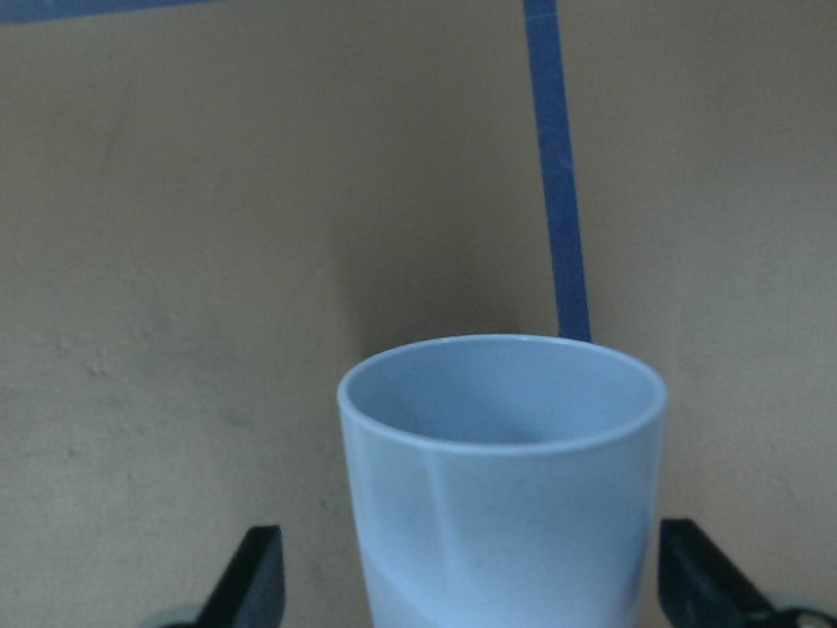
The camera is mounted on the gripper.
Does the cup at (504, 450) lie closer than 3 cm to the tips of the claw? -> no
